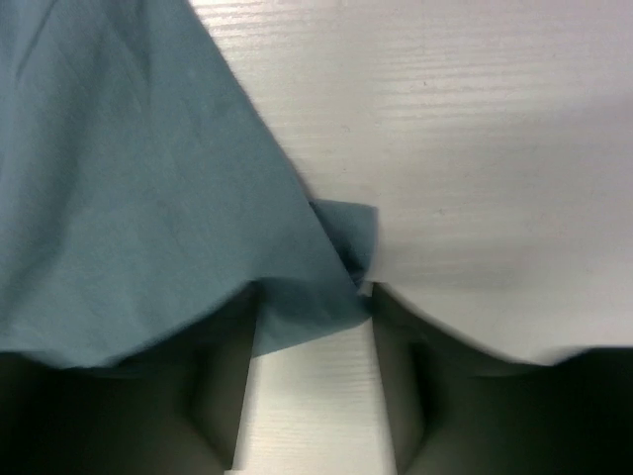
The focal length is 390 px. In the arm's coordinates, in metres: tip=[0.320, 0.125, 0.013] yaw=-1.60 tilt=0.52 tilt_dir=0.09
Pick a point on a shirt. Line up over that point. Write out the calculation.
Shirt: at (336, 247)
Spot straight below the gripper: (314, 280)
Offset right in the picture ≈ 0.009 m
Offset up in the picture ≈ 0.013 m
Picture right, in the arm's axes = (cos(yaw), sin(yaw)) = (cos(-1.60), sin(-1.60)) = (-0.029, -1.000)
Picture up, in the arm's axes = (-sin(yaw), cos(yaw)) = (1.000, -0.029)
Move = offset right × picture right + offset up × picture up = 0.009 × (-0.029, -1.000) + 0.013 × (1.000, -0.029) = (0.013, -0.009) m
New position = tip + move = (0.320, 0.125) + (0.013, -0.009) = (0.333, 0.116) m
Length of the move = √(0.013² + (-0.009)²) = 0.016 m
Lined up already (within 0.02 m)? 0.016 < 0.02, so yes
